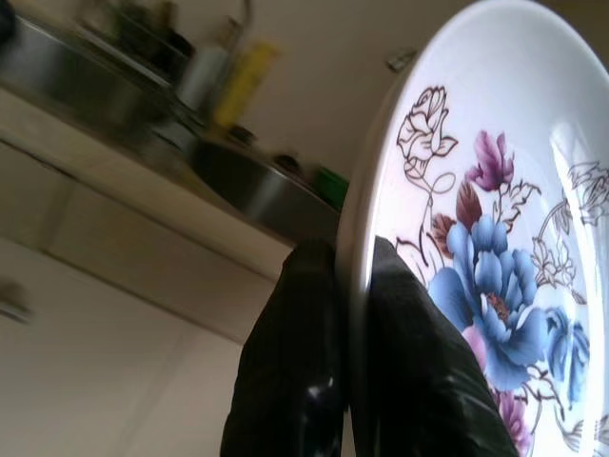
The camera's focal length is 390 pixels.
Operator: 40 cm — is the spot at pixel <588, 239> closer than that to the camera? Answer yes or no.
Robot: yes
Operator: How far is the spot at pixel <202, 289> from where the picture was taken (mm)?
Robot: 340 mm
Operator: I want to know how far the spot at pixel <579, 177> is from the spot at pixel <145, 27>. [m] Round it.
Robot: 0.81 m
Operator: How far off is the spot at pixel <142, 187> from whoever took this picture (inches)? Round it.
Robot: 13 in
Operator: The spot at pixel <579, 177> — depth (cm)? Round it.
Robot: 18 cm
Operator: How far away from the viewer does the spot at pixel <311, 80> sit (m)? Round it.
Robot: 0.85 m
